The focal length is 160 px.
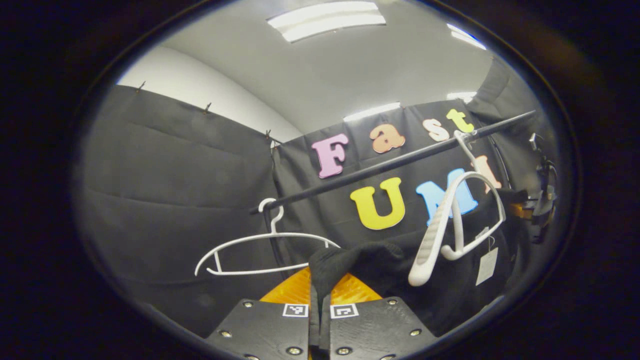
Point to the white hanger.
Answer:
[450,219]

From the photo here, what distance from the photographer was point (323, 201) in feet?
3.312

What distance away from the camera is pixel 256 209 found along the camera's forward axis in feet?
1.192

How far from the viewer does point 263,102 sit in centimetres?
199.2

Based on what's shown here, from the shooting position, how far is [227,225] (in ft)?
2.174

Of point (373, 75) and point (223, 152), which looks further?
point (373, 75)

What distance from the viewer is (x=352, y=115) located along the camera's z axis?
2679 mm

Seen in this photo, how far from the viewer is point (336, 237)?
2.924 feet

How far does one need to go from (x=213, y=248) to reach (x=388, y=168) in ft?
2.440

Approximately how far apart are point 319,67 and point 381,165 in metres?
2.213

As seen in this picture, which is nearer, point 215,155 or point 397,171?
point 215,155

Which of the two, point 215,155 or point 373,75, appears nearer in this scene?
point 215,155

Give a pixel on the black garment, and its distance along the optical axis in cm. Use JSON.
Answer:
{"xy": [370, 265], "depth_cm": 12.7}

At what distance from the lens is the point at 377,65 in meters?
1.581

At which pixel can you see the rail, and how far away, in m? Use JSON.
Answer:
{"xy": [390, 162], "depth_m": 0.247}

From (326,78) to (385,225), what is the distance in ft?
7.309

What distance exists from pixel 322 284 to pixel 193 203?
739 millimetres

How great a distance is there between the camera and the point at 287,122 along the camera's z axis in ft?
8.126

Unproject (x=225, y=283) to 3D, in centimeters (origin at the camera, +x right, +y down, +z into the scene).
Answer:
(-42.0, 51.9, 47.8)

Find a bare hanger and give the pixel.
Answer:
(260, 250)

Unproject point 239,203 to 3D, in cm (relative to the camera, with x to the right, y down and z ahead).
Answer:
(-43.7, 13.8, 79.6)
